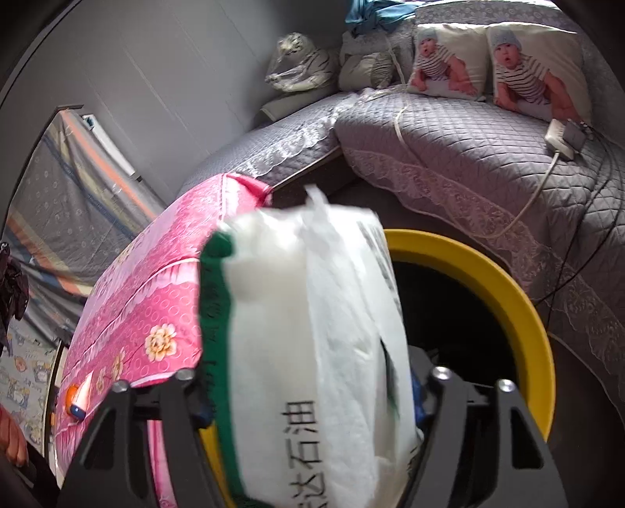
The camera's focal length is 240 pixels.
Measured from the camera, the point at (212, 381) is 7.4 cm away.
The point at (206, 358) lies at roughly 7.9 cm from the camera.
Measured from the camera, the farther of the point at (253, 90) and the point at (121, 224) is the point at (253, 90).
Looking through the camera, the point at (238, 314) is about 8.1 cm away.
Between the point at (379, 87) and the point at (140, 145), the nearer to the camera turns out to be the point at (379, 87).
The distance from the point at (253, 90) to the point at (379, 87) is 103.2 cm.
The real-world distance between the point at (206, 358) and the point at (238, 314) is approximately 2.2 cm.
